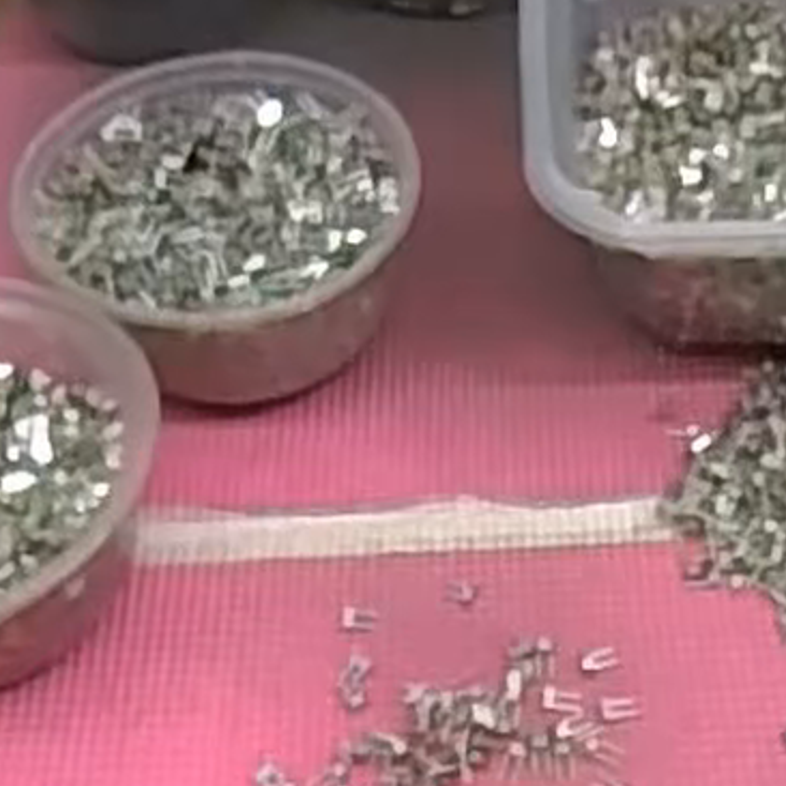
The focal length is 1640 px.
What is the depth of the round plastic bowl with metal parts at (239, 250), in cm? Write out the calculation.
Edge pixels: (8, 212), (418, 212)
True span ≈ 12.6 cm
Span in pixels = 418 - 8 = 410 px
Distance = focal length · true span / span in pixels = 1640 · 12.6 / 410 = 50.4 cm
